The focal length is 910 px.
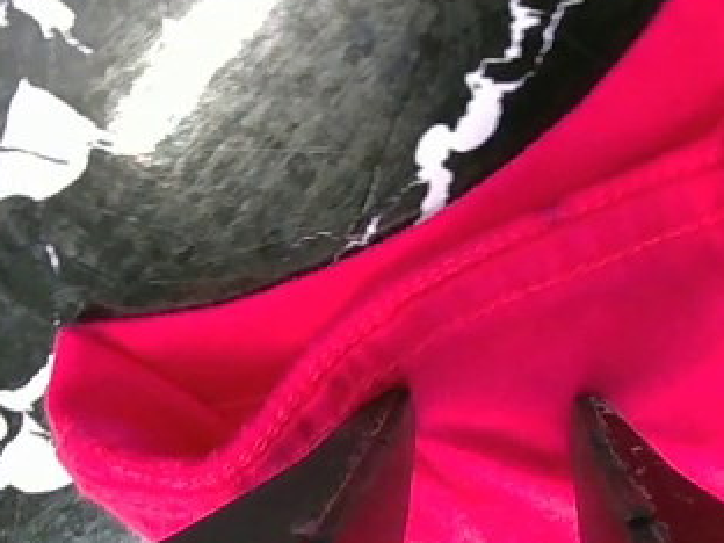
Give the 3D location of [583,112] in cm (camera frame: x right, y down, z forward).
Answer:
(3.1, -2.2, 12.3)

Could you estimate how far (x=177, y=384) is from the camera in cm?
15.7

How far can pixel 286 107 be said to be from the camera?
133mm

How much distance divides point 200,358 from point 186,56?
0.05m

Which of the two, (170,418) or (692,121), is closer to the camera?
(692,121)

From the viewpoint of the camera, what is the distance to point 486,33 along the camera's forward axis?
0.12 m

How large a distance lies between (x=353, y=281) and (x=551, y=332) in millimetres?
32

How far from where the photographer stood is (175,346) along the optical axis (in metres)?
0.15

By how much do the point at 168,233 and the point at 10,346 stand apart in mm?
37

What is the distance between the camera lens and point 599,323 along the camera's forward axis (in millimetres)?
135

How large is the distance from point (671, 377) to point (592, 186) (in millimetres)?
33

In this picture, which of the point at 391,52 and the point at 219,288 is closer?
the point at 391,52

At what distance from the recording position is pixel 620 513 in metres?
0.10

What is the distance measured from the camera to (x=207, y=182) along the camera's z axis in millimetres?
140

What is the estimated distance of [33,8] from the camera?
13.3 centimetres

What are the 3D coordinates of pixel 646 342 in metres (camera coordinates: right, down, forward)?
(0.043, 0.011, 0.134)

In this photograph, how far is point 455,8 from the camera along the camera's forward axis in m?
0.12

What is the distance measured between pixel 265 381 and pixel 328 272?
2.4 centimetres

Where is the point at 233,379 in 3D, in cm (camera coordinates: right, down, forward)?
(-2.1, 1.8, 15.5)

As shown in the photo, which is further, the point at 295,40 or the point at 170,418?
the point at 170,418
